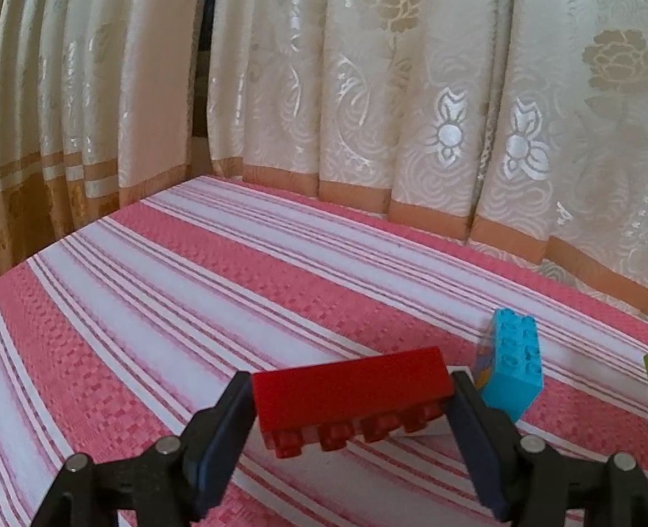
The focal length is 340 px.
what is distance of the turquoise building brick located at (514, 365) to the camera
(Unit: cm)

Roughly 15.5 cm from the viewpoint.

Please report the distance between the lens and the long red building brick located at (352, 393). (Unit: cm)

The long red building brick located at (352, 393) sits about 9.6 cm away.

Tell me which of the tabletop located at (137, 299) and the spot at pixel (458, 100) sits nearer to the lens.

Should be the tabletop located at (137, 299).

